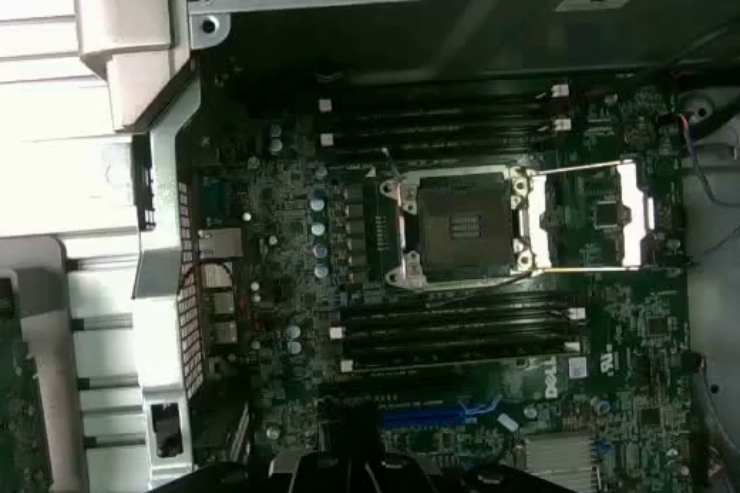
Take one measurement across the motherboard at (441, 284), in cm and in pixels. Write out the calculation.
Physical span: about 24.1 cm
Opposite edges: (435, 85), (447, 468)
Apparent span = sqrt((447 - 435)^2 + (468 - 85)^2) = 383 px
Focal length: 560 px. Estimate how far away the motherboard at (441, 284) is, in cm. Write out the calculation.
Distance = focal length * physical span / apparent span = 560 * 24.1 / 383 = 35.2 cm
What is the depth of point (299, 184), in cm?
34.9
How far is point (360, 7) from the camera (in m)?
0.205
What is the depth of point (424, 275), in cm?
35.1
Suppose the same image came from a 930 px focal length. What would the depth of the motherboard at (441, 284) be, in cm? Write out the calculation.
Distance = focal length * physical span / apparent span = 930 * 24.1 / 383 = 58.5 cm
